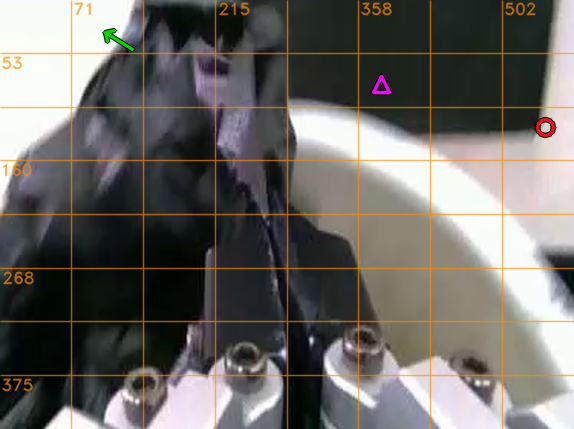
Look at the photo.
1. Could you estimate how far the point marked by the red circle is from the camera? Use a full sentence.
In this image, the depth of the point marked by the red circle is roughly 18.5 inches.
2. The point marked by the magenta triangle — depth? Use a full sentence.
The point marked by the magenta triangle is at a depth of 16.8 inches.
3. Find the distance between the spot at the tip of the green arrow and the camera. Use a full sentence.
From the viewpoint of this photo, the spot at the tip of the green arrow is 18.9 inches away.
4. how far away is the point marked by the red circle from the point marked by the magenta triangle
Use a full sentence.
The direct distance between the point marked by the magenta triangle and the point marked by the red circle works out to 6.1 inches.
